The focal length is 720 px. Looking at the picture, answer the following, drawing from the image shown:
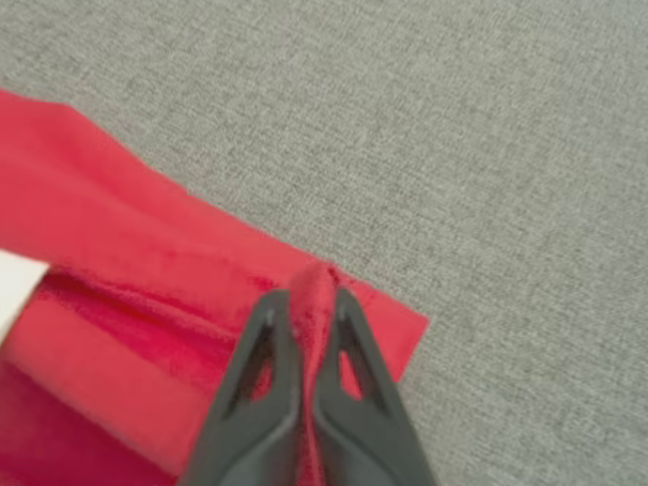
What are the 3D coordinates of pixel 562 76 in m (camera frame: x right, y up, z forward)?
(0.074, 0.051, 0.228)

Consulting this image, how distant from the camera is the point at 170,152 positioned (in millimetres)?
189

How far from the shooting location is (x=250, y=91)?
8.02 inches

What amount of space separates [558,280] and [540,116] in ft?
0.180

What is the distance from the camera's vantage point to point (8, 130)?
164 mm

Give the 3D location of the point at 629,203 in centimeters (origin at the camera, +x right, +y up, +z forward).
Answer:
(8.5, 1.1, 20.6)

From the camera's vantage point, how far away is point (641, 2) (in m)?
0.258

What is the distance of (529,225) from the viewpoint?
7.74 inches

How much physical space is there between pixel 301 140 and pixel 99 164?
0.188 ft

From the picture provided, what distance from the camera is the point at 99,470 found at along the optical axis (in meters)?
0.141

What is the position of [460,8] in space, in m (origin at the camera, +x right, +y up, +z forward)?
(0.044, 0.076, 0.237)

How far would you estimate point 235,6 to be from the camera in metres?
0.221

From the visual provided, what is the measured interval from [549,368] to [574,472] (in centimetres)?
2.4

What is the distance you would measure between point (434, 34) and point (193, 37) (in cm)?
7.5

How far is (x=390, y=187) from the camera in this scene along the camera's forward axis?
19.5 centimetres

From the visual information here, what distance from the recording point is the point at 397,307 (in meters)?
0.168

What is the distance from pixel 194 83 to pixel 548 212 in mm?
103
